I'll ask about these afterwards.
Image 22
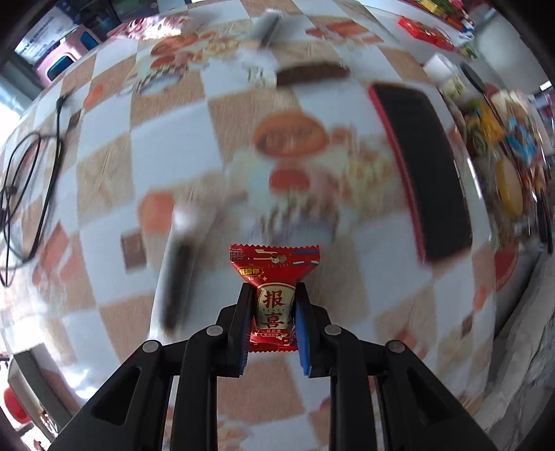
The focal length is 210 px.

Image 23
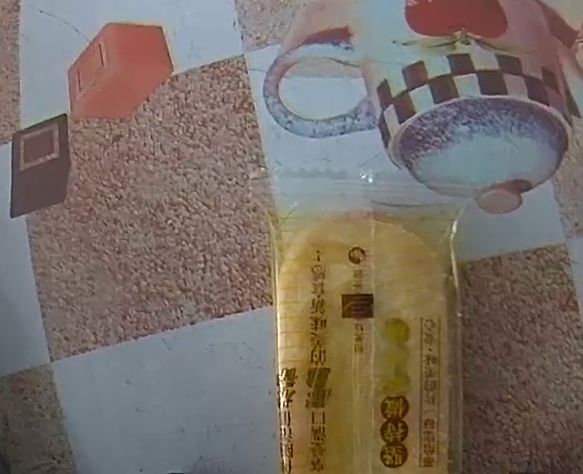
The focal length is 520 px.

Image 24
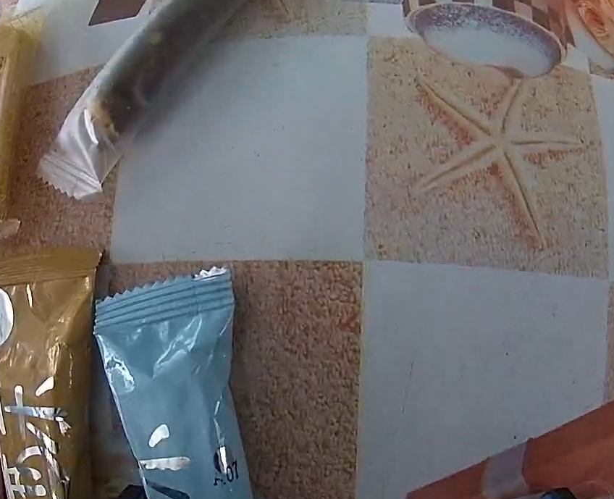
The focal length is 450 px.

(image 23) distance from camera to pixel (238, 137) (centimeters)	12.5
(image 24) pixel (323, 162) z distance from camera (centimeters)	10.6
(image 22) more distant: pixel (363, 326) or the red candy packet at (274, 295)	pixel (363, 326)
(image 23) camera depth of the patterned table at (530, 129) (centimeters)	11.7
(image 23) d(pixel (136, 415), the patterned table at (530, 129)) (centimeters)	12.0
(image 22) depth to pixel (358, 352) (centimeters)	6.3
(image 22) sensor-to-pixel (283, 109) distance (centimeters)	15.2
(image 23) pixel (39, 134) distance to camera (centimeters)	13.3
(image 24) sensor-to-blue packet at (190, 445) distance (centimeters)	8.8
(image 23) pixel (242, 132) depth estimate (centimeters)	12.5
